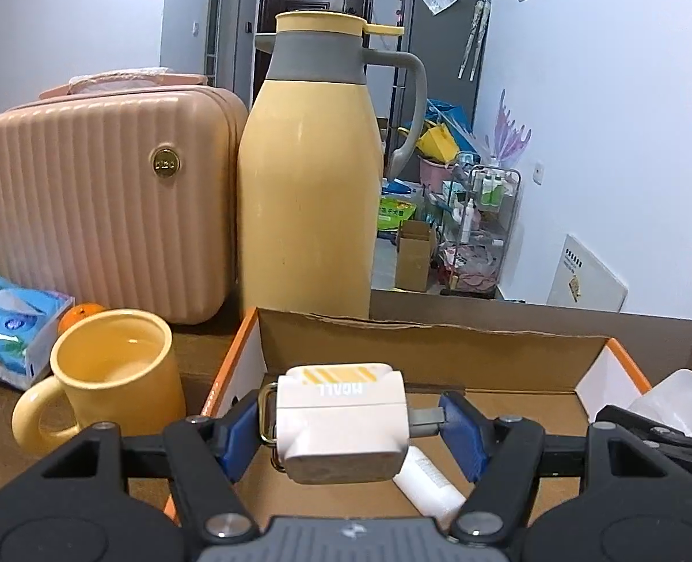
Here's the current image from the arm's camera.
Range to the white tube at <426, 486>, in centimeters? The picture puts the white tube at <426, 486> at a depth of 24.9 centimetres.
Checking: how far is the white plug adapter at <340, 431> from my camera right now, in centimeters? The distance between the lens and the white plug adapter at <340, 431> is 13.0 centimetres.
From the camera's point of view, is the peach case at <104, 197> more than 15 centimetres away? yes
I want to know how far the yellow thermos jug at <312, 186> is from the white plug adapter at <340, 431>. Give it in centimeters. Measured in 3D, the distance from the yellow thermos jug at <312, 186> to the white plug adapter at <340, 431> is 26.3 centimetres.
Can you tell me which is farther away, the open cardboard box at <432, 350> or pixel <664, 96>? Of the open cardboard box at <432, 350> and pixel <664, 96>, the one sitting further away is pixel <664, 96>.
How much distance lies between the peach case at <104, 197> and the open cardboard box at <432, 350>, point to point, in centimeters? Measured in 3D, the distance from the peach case at <104, 197> to the open cardboard box at <432, 350> is 32.9 centimetres.
